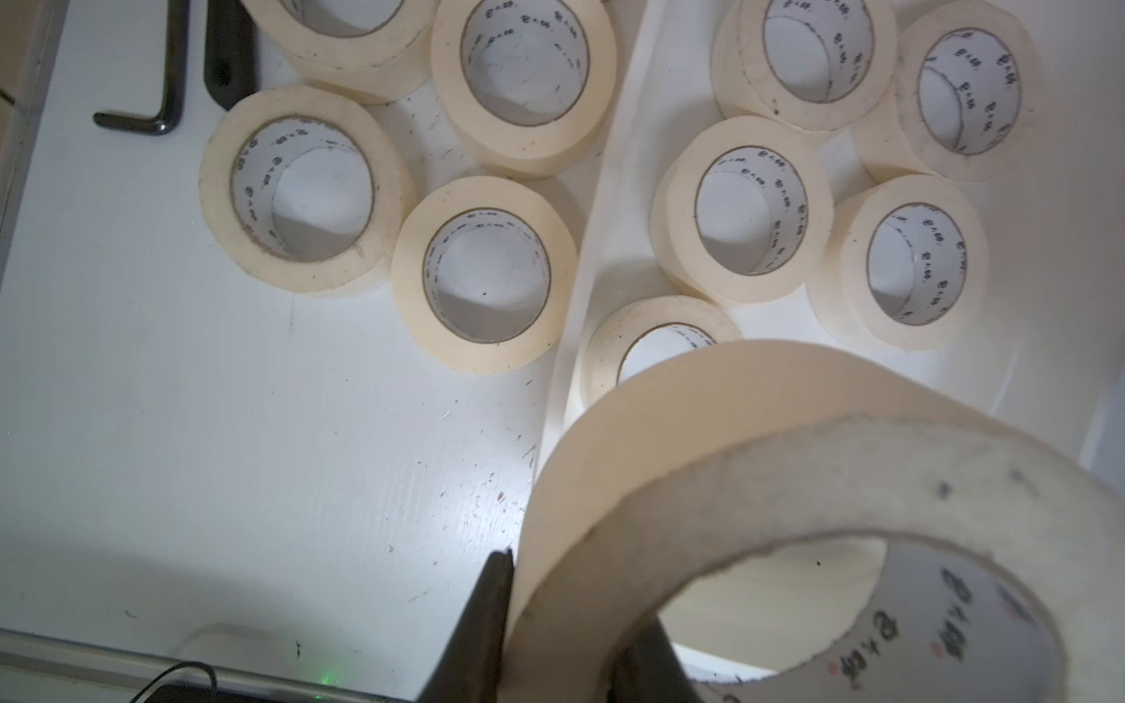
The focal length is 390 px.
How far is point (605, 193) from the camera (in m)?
0.198
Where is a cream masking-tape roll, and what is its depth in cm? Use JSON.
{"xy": [306, 186], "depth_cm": 26.8}
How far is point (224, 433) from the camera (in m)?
0.267
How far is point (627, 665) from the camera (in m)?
0.063
